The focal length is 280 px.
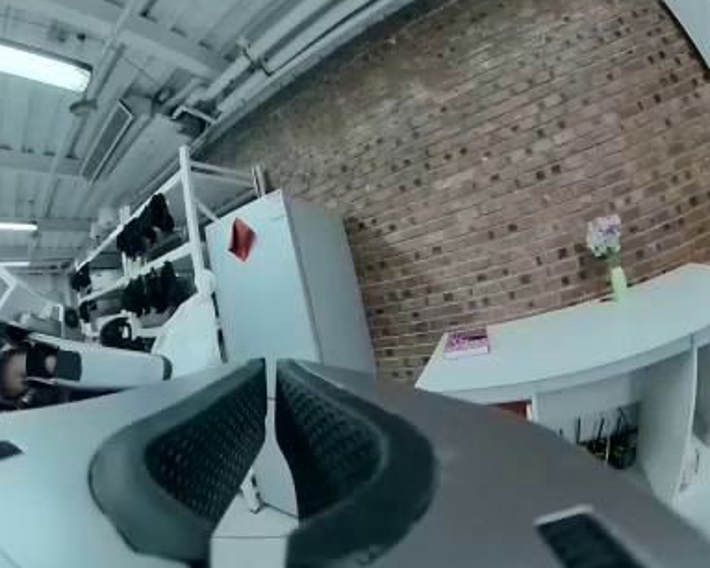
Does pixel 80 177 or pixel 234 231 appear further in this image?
pixel 80 177

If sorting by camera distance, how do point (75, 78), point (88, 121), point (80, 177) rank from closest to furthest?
1. point (75, 78)
2. point (88, 121)
3. point (80, 177)

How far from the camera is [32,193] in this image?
1.928 metres

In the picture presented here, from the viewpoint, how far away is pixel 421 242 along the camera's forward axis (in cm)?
151.2

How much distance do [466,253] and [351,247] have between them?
2.060 feet

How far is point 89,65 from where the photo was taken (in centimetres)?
79.8

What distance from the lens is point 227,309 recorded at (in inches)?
49.95

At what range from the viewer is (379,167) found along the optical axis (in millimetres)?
1535

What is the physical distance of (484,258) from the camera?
1.400 m

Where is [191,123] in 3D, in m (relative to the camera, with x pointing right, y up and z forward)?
(-1.288, 1.296, 1.750)

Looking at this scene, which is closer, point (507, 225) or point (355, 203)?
point (507, 225)

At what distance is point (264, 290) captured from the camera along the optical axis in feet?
3.794

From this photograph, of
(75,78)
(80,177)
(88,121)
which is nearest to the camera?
(75,78)

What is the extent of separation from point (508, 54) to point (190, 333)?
5.945ft

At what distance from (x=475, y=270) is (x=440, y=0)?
1.572 meters

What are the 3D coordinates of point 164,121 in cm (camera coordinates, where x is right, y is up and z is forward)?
(-144.9, 124.6, 157.8)

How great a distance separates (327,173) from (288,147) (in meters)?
0.394

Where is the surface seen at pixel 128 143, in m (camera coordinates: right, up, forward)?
(-1.959, 1.190, 1.706)

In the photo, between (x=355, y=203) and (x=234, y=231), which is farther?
(x=355, y=203)

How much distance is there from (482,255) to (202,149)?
7.902 ft

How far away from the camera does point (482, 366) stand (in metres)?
0.983

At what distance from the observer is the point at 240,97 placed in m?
1.580

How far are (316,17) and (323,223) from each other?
1.318 meters
